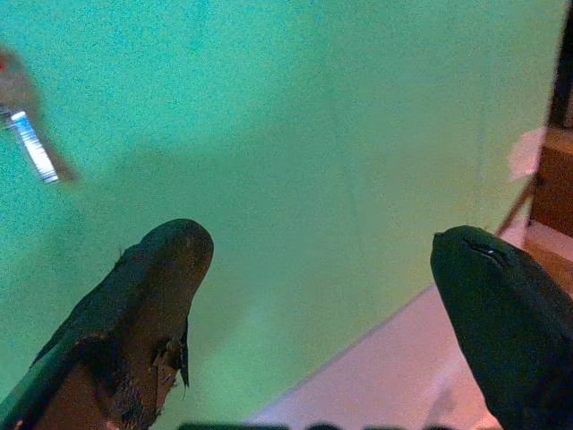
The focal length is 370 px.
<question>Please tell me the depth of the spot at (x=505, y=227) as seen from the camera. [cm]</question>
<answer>~33.6 cm</answer>
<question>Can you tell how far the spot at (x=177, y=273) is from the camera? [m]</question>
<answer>~0.080 m</answer>
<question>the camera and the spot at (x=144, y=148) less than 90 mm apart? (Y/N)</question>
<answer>N</answer>
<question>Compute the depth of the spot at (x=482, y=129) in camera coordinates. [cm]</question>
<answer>~24.7 cm</answer>
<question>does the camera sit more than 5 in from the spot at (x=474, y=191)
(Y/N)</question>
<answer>Y</answer>
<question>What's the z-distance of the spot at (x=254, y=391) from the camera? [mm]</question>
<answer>~242 mm</answer>
